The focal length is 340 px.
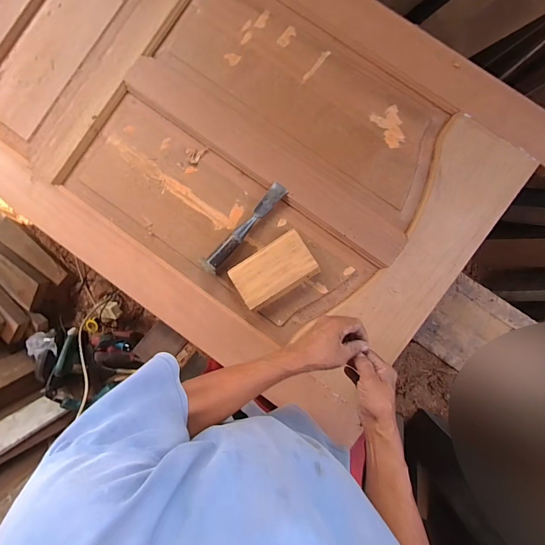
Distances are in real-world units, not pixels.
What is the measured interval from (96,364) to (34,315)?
1.119ft

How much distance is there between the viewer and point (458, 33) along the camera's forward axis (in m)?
0.778

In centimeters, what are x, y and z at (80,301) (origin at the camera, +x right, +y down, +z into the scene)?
(-82.0, 12.3, 146.0)

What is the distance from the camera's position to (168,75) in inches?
30.16

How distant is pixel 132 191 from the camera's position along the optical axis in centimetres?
76.2

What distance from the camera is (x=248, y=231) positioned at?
0.742 meters

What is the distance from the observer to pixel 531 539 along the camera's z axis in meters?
0.772

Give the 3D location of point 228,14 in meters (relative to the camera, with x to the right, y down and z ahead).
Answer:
(-0.097, -0.568, 0.754)

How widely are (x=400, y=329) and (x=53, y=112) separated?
0.905 meters

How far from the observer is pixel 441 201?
712 millimetres

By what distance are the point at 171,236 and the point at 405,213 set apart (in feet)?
1.659

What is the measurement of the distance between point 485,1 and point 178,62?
2.164 ft

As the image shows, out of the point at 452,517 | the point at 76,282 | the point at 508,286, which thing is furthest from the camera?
the point at 76,282

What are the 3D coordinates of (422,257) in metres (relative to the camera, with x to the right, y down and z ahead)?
(0.312, -0.032, 0.711)

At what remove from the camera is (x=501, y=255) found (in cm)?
114.0

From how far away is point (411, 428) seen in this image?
1285mm

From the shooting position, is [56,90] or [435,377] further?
[435,377]

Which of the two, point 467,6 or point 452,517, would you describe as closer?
point 467,6

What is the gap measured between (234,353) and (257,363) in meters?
0.212

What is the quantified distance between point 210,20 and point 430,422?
1.390m

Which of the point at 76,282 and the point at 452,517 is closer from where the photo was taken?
the point at 452,517

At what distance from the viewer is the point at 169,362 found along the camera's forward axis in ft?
1.464

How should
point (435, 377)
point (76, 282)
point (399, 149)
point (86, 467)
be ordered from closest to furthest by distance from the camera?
point (86, 467)
point (399, 149)
point (435, 377)
point (76, 282)
